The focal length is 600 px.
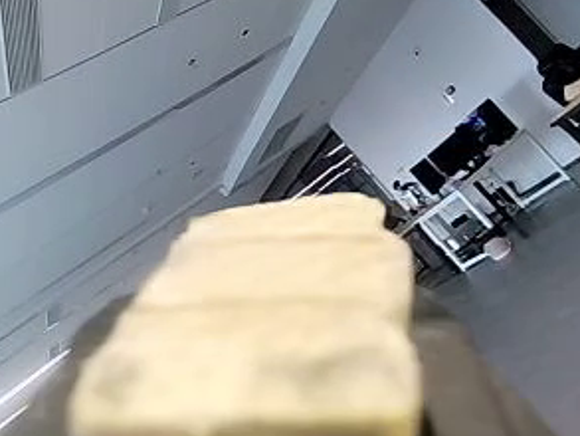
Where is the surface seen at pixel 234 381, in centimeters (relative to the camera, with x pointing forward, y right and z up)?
(6.0, -0.6, -1.6)

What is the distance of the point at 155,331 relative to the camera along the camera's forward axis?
6.8 centimetres

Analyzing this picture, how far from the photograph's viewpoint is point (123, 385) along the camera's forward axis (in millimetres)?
62

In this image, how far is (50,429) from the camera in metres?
0.07

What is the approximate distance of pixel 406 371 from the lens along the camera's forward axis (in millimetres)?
59

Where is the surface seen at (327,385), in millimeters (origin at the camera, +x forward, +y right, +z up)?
(58, 4, -16)

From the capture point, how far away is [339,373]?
0.195ft

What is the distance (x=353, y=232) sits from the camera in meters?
0.09

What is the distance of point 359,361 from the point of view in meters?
0.06

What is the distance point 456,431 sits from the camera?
6.2 centimetres

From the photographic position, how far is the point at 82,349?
71 mm
